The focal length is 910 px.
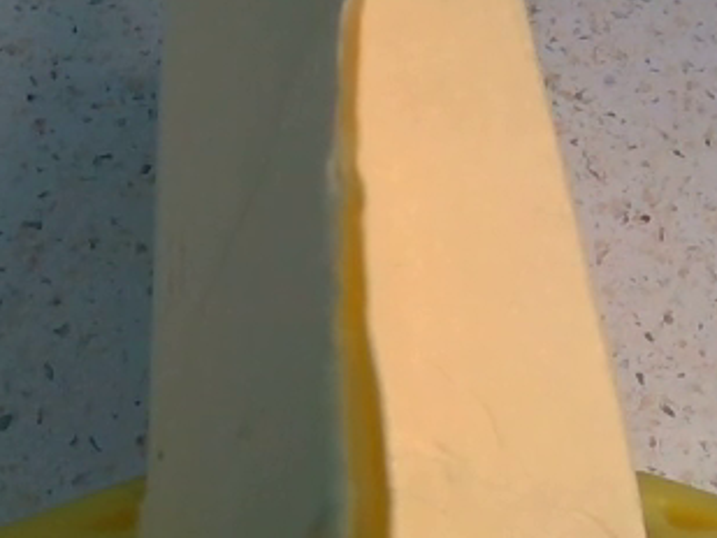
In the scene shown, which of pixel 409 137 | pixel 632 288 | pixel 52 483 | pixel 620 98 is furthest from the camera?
pixel 620 98

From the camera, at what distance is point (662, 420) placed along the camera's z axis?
0.600 ft

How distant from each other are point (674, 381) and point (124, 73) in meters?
0.148

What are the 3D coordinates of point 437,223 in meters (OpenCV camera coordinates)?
(0.007, -0.004, 0.081)

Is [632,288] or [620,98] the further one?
[620,98]

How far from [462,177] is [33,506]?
12.4 cm

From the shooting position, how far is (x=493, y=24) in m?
0.092

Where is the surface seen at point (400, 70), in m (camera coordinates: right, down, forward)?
(0.004, -0.019, 0.087)

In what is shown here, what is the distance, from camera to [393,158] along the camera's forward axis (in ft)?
0.272

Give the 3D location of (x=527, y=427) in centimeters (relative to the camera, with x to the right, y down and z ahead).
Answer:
(1.4, 1.3, 7.5)

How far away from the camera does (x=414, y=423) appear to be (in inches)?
2.86

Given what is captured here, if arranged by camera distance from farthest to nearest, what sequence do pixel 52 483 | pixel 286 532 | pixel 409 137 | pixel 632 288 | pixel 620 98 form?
pixel 620 98, pixel 632 288, pixel 52 483, pixel 409 137, pixel 286 532

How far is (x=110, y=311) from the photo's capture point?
19.2 cm

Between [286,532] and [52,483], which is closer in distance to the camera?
[286,532]

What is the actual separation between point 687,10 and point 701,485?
131mm

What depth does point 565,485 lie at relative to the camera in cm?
7.3

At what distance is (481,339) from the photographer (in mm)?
77

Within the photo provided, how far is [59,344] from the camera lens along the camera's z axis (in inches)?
7.40

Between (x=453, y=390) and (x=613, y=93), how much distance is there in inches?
6.67

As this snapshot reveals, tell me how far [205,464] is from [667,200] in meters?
0.165

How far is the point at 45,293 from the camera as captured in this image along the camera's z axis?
0.193 metres

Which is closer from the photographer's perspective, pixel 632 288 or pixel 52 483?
pixel 52 483
